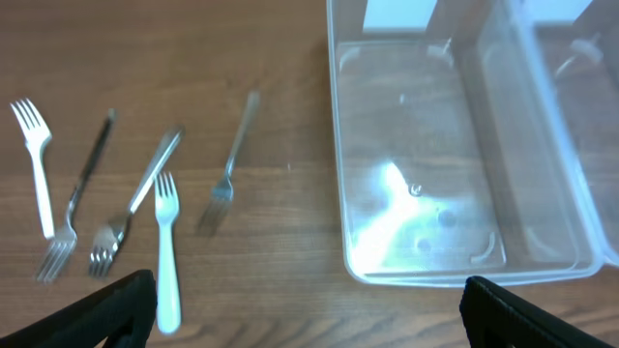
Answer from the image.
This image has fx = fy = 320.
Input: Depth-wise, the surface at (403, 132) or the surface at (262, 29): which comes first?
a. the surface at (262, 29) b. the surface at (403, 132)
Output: b. the surface at (403, 132)
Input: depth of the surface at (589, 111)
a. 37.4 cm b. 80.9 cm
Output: a. 37.4 cm
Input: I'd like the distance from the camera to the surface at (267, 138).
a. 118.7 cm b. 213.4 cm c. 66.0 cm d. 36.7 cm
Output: d. 36.7 cm
